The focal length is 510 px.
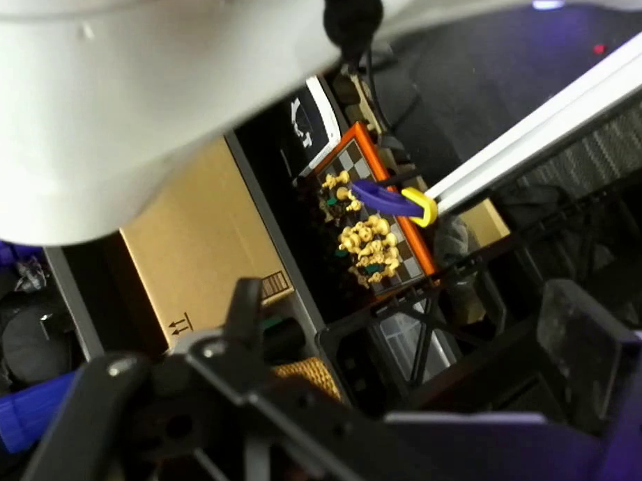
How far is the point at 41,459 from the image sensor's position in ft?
0.267

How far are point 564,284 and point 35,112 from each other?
0.159m

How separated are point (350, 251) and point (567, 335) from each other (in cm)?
108.9

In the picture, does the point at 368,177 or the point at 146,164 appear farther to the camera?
the point at 368,177

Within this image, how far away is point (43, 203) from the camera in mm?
160

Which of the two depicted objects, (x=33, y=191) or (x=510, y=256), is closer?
(x=33, y=191)

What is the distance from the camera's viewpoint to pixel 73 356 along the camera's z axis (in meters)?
0.871

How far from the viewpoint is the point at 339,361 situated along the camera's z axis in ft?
2.990

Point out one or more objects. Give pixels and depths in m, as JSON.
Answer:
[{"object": "chessboard", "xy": [413, 257], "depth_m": 1.093}]

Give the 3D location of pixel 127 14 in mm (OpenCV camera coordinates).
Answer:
(-54, -63, 141)

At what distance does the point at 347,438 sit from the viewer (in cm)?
8.2

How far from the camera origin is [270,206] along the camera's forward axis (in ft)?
3.554

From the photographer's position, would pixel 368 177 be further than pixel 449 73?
Yes

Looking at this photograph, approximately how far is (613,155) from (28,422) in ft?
4.074

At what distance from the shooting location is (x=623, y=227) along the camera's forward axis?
3.448ft

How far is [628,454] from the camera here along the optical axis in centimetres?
7.8

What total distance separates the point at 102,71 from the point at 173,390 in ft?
0.306

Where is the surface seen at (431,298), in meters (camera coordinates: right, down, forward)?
(0.199, 0.106, 0.930)
